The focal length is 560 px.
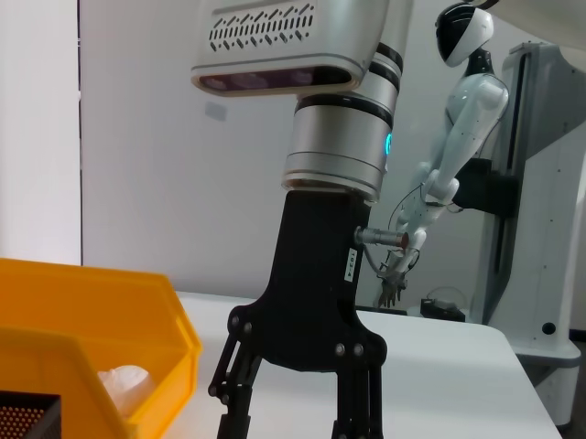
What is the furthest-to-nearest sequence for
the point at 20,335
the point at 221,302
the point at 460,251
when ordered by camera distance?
1. the point at 460,251
2. the point at 221,302
3. the point at 20,335

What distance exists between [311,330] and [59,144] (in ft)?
2.05

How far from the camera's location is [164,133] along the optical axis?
80.0cm

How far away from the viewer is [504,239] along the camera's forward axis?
1.91 meters

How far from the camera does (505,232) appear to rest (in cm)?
190.7

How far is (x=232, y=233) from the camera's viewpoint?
2.675 feet

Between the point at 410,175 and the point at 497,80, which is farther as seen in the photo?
the point at 410,175

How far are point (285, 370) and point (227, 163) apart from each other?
0.34 metres

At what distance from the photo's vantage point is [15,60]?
65.9 cm

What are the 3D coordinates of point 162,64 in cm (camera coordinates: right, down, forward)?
(-17.3, -22.0, 78.3)

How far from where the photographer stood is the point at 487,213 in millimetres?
1986

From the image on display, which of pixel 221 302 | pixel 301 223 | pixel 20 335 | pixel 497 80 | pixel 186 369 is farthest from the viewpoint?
pixel 497 80

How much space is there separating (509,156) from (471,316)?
0.62 meters

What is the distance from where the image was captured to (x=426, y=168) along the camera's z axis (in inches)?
77.36

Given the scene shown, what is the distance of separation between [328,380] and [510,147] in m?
1.55

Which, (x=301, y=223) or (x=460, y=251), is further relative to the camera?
(x=460, y=251)

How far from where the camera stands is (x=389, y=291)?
1990mm

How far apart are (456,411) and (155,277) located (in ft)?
0.98

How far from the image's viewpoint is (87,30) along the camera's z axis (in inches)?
30.94

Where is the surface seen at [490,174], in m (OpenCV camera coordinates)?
(0.691, -0.161, 1.907)

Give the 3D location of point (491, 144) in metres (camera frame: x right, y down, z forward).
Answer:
(0.709, -0.270, 1.949)

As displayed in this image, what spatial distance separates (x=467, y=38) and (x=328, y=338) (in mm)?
1865

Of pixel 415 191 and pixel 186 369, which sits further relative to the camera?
pixel 415 191
